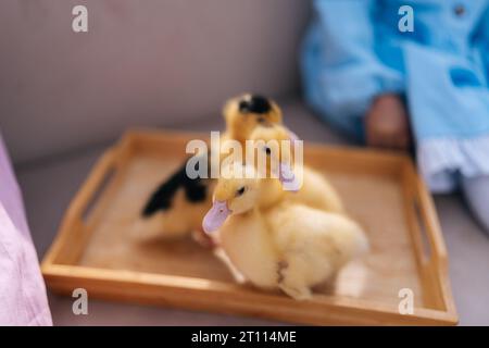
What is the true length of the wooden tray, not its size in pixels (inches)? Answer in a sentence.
Measured along its longest side, the wooden tray is about 15.4 in.
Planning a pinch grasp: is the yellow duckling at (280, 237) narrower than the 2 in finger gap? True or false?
false
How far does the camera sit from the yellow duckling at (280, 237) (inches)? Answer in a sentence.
Judging by eye, the yellow duckling at (280, 237) is 26.0 in from the camera.
